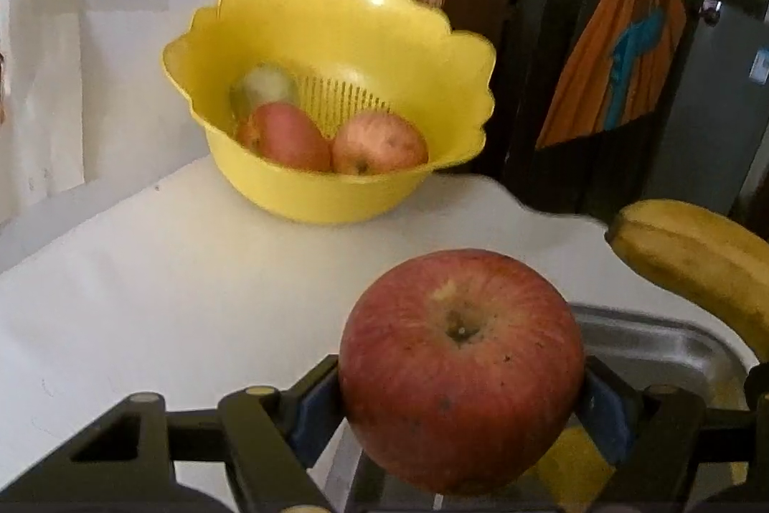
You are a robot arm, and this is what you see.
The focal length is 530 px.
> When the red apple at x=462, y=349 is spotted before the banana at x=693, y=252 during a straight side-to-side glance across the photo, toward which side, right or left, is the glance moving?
Right
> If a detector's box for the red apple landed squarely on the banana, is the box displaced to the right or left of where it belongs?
Right
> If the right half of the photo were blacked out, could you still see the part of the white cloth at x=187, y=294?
Yes
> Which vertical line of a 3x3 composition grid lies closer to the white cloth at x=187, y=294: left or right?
Left
